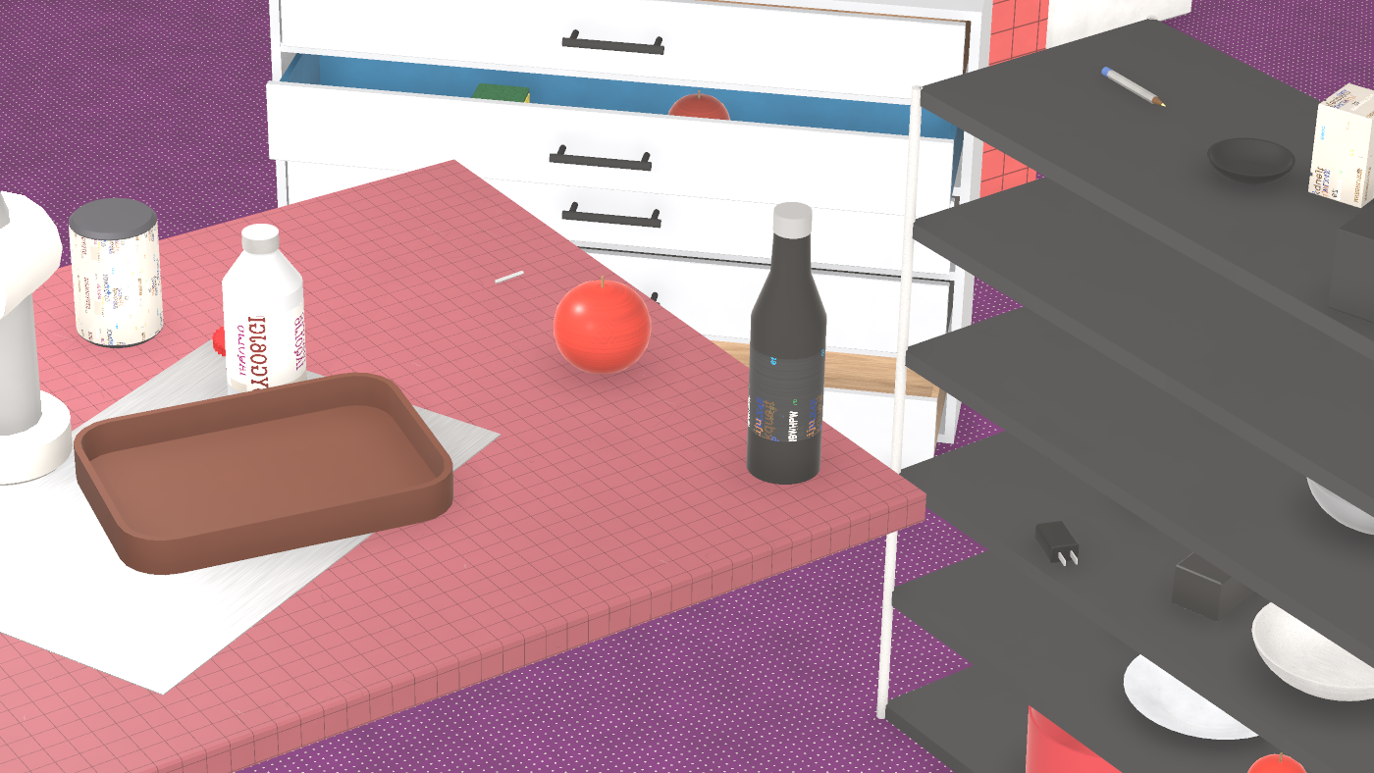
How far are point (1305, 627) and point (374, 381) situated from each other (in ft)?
3.50

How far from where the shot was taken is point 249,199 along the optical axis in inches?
196.33

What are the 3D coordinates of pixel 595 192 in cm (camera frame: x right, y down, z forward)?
(-11.2, -23.8, 432.7)

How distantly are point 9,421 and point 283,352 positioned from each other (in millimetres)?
233

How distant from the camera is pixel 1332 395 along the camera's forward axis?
3.31m

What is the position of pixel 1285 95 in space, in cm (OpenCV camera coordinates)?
(59.9, -29.1, 353.5)

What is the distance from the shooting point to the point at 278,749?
2540mm

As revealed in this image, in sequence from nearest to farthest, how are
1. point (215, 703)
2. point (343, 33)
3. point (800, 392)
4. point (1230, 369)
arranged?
point (215, 703) < point (800, 392) < point (1230, 369) < point (343, 33)

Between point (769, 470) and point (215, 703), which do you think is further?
point (769, 470)

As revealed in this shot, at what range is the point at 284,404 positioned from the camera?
289.4 centimetres

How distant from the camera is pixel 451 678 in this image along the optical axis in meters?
2.61

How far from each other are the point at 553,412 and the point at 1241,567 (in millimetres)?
766

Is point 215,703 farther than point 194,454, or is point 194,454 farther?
point 194,454

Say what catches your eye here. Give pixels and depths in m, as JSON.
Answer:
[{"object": "tray", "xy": [261, 472], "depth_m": 2.825}]

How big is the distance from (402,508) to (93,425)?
27.2 cm

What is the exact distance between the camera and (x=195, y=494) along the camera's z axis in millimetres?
2793

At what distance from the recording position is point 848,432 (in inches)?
170.70

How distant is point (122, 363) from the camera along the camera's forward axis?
2.98 metres
